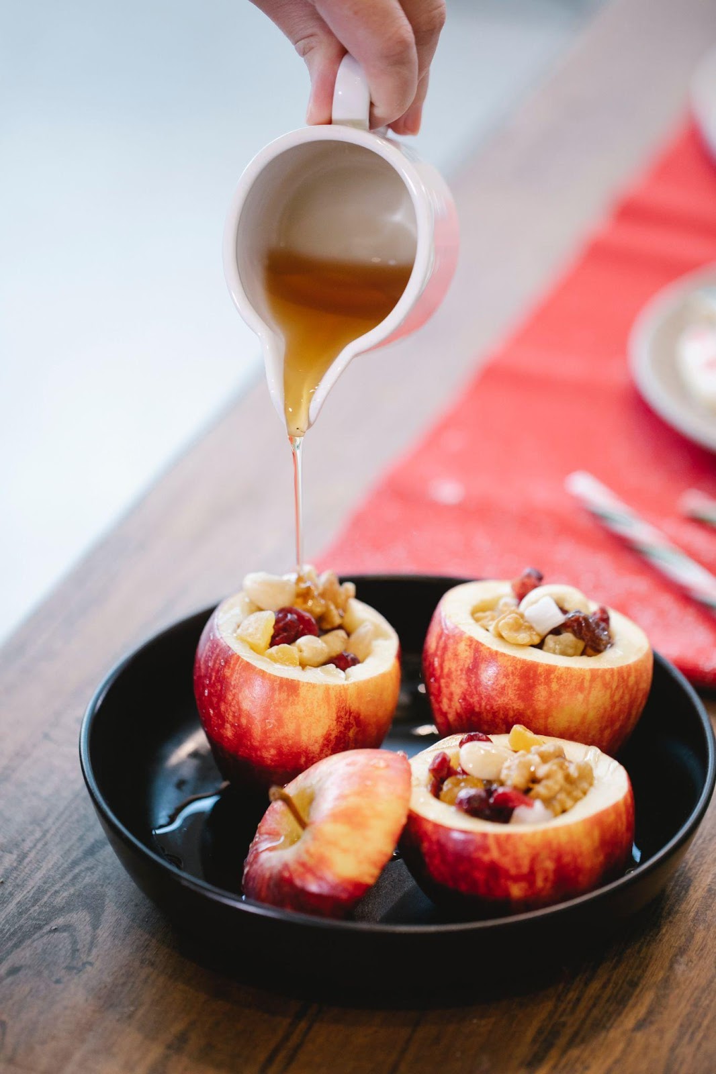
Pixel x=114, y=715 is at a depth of 24.0 in.
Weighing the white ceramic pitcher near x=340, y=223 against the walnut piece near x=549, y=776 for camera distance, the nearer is the walnut piece.
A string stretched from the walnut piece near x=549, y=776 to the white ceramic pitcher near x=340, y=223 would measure 8.3 in.
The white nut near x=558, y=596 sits 23.9 in from the camera.
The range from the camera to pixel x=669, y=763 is 23.7 in.
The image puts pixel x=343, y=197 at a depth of 24.1 in.
